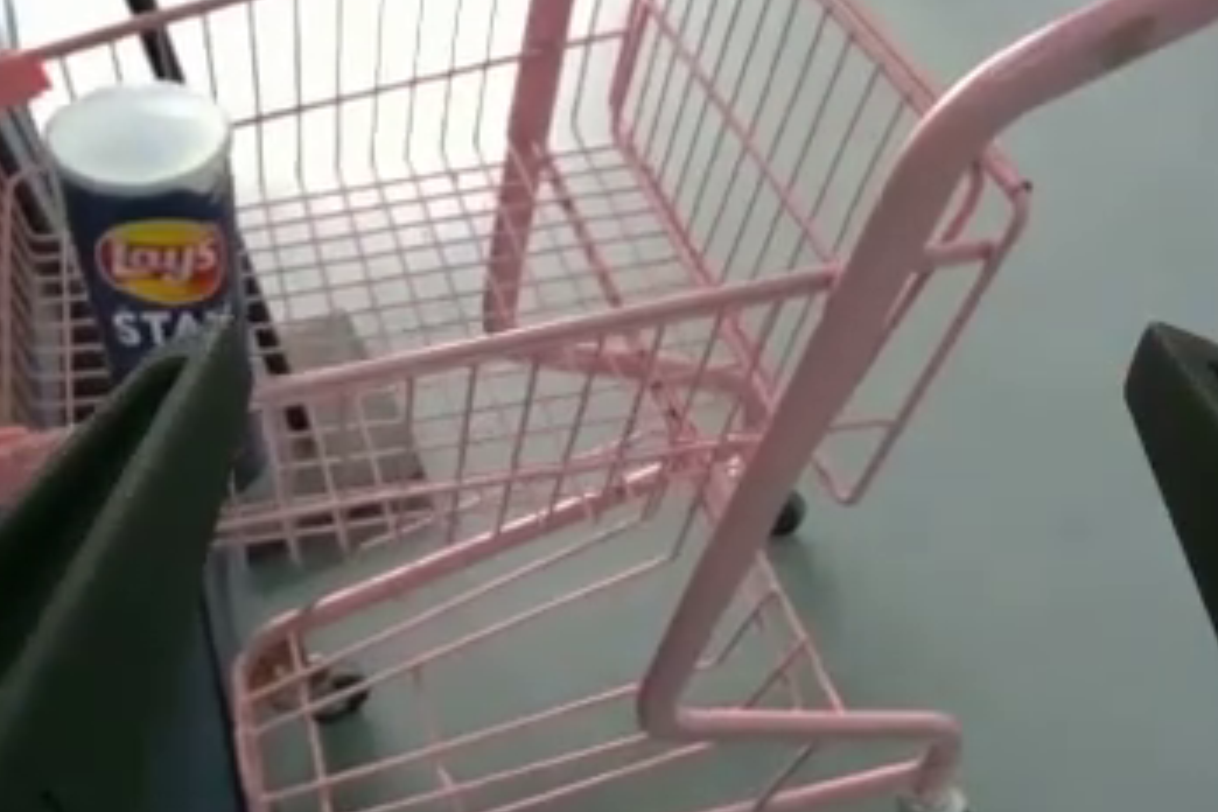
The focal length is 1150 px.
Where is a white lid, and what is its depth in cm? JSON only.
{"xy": [134, 138], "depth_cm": 43.7}
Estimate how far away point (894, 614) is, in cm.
121.9
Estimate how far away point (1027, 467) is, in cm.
133.5
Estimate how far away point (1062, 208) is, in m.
1.635
